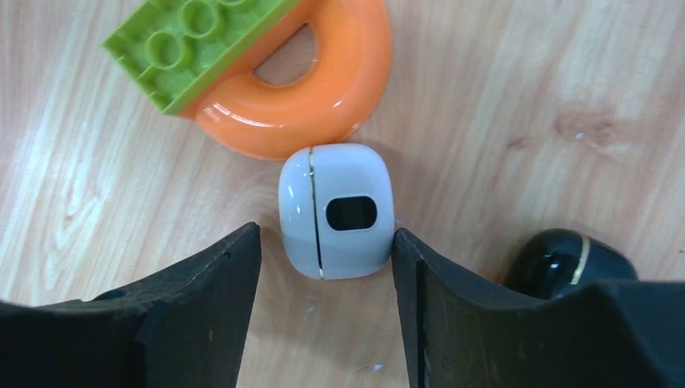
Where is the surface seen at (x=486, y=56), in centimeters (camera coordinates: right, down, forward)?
(6.3, -5.7, 14.6)

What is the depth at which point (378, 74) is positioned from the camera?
0.459ft

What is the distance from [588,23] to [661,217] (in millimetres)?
88

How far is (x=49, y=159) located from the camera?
15.6cm

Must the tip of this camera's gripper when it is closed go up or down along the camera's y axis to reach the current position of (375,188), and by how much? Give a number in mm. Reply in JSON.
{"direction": "up", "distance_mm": 19}

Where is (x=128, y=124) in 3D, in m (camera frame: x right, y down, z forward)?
(-0.094, -0.030, 0.154)

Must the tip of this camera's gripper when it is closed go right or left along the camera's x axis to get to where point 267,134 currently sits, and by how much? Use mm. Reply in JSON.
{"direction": "left", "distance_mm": 23}

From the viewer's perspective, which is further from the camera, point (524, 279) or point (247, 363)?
point (247, 363)

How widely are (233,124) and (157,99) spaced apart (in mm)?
28

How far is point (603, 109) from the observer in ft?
0.476

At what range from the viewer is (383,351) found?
155 millimetres

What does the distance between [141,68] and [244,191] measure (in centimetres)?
6.1

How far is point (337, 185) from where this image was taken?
130 millimetres

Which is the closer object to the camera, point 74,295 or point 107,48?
point 107,48

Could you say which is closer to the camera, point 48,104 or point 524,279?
point 524,279

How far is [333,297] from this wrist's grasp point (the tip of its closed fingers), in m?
0.029

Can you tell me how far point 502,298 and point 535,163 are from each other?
0.099 m

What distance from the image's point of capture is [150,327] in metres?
0.063

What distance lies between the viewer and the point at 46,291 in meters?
0.160

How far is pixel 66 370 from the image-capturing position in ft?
0.158

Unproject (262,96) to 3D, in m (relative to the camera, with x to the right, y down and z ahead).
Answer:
(-0.031, -0.038, 0.138)

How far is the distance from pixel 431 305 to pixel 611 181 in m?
0.118

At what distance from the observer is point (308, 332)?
156 mm

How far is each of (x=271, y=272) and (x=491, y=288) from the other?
10.1 cm

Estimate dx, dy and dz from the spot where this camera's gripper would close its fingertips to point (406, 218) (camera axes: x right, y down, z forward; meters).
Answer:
(0.035, -0.006, 0.002)
